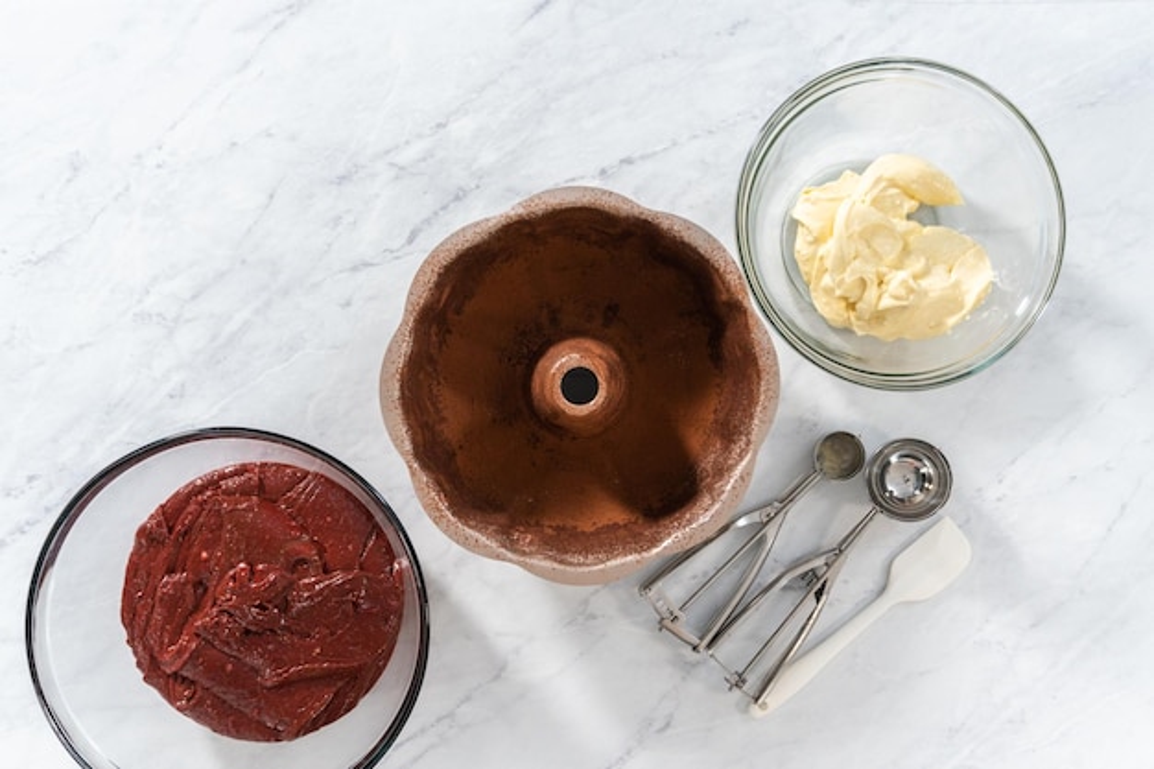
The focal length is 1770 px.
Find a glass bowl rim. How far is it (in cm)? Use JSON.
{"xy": [749, 255], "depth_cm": 114.3}
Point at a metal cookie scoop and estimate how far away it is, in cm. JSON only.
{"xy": [893, 496], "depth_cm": 117.9}
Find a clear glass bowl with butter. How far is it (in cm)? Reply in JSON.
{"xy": [952, 148], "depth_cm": 116.9}
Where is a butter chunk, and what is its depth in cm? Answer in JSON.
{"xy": [889, 253], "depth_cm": 112.1}
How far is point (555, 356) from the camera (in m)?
1.103
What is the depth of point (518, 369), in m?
1.116
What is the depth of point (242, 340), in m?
1.186
